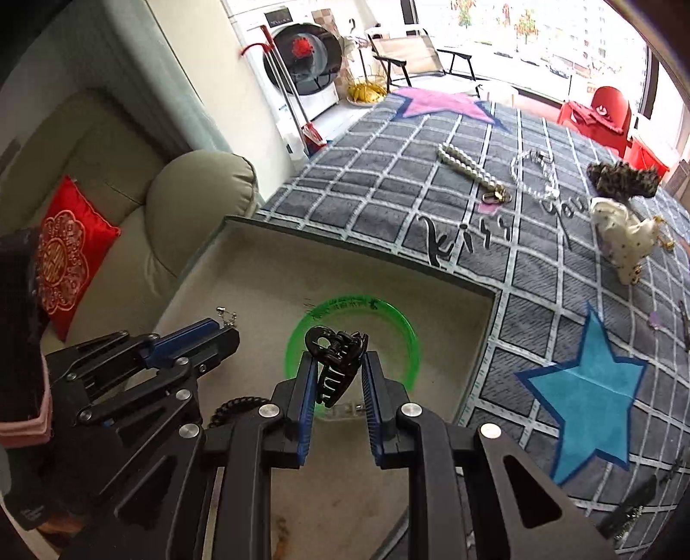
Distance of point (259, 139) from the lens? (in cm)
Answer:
It's roughly 89.5 centimetres from the lens.
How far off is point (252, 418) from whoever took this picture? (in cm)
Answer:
I'd estimate 7.4 centimetres.
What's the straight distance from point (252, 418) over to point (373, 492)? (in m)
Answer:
Somewhere around 0.091 metres.
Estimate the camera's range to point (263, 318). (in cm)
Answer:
Roughly 18.0 centimetres from the viewpoint.
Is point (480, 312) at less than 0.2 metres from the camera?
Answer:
Yes
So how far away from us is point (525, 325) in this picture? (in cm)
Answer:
13.8 centimetres or so.
